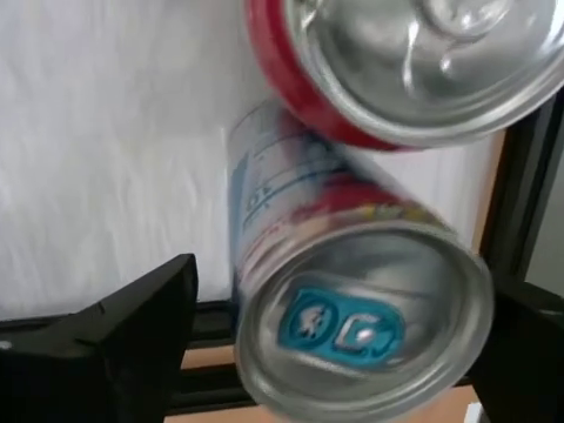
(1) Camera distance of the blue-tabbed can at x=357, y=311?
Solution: 3.0 inches
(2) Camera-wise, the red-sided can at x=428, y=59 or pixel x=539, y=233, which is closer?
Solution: The red-sided can at x=428, y=59
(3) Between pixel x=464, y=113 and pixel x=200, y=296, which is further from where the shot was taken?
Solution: Pixel x=200, y=296
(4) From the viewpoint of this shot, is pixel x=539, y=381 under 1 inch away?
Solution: No
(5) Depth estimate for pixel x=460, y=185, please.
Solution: 8.7 inches
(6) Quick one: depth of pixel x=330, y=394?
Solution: 3.3 inches
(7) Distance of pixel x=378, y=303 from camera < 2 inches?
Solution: No
